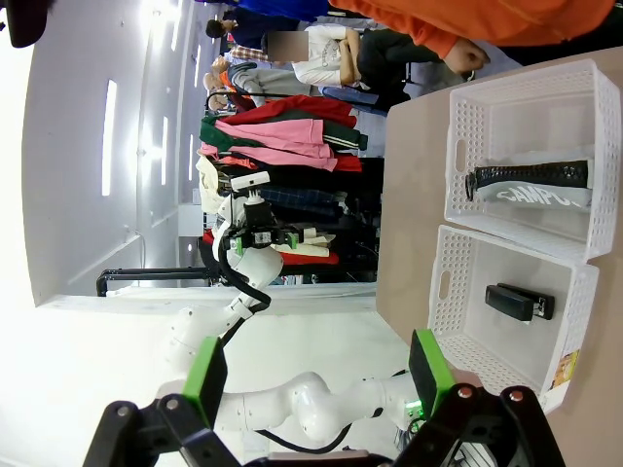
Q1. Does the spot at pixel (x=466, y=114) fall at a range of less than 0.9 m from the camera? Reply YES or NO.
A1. YES

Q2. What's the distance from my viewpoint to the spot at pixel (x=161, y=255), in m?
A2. 4.61

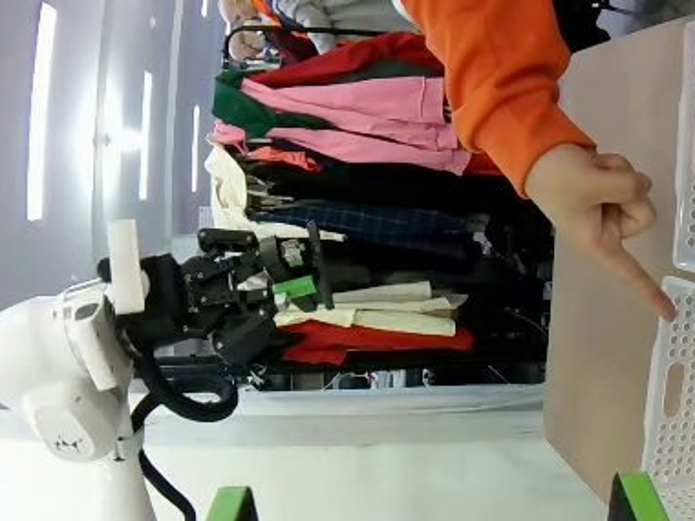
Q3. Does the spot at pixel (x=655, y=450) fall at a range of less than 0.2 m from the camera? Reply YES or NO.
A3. NO

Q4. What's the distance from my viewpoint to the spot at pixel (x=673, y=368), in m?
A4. 0.54

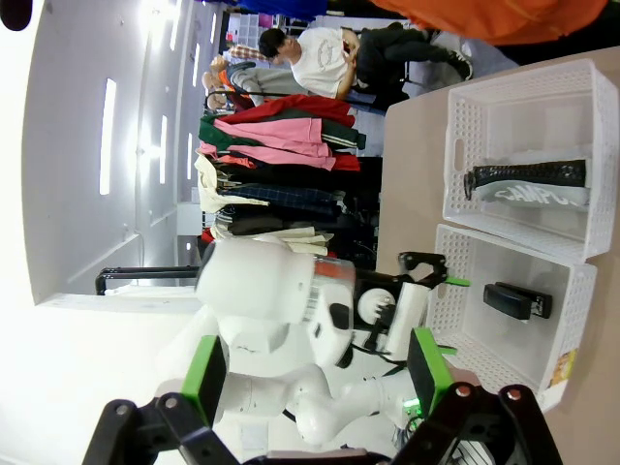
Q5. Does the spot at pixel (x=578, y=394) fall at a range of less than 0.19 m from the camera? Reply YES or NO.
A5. NO

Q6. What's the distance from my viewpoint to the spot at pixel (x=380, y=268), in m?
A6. 0.99

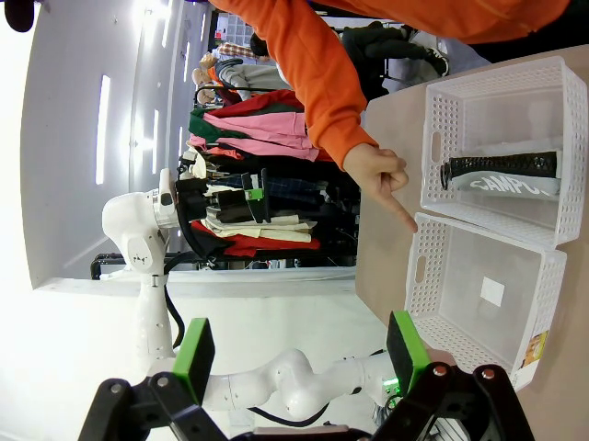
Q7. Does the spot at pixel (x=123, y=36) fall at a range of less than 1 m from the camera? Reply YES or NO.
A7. NO

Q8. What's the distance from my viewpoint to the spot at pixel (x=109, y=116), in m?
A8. 3.00

